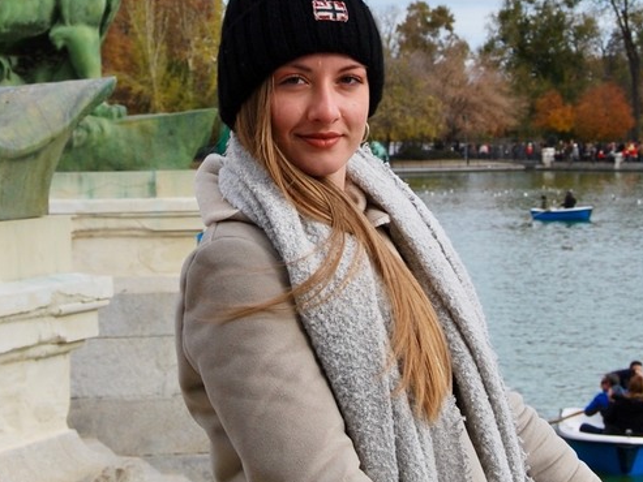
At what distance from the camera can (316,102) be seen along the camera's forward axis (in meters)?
2.28

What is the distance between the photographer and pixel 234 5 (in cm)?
230

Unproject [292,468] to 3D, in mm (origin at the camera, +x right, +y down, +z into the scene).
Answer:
(-39, 309, 2046)

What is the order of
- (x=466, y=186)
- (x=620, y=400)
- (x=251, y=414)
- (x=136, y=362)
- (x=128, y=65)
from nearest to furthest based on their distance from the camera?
(x=251, y=414), (x=136, y=362), (x=620, y=400), (x=128, y=65), (x=466, y=186)

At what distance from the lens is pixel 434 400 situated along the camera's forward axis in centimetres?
216

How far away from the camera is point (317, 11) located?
225cm

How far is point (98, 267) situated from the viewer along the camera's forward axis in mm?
8600

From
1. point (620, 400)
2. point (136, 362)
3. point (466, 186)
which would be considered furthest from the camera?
point (466, 186)

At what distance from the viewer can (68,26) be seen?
9372mm

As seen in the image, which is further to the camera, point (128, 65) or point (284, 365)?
point (128, 65)

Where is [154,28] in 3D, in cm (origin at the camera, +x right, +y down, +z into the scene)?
(-484, -619, 4367)

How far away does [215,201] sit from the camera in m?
2.26

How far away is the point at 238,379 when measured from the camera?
2.08 meters

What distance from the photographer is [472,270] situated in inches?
1219

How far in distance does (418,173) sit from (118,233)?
6629cm

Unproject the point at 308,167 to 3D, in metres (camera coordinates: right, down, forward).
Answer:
(-0.02, -0.11, 2.30)

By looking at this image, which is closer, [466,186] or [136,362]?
[136,362]

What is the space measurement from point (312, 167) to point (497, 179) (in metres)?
68.6

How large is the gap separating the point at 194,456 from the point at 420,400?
640 centimetres

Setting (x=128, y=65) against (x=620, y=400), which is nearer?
(x=620, y=400)

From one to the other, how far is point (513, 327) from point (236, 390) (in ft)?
67.5

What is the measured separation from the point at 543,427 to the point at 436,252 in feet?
1.51

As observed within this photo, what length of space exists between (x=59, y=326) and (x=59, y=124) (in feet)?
2.06
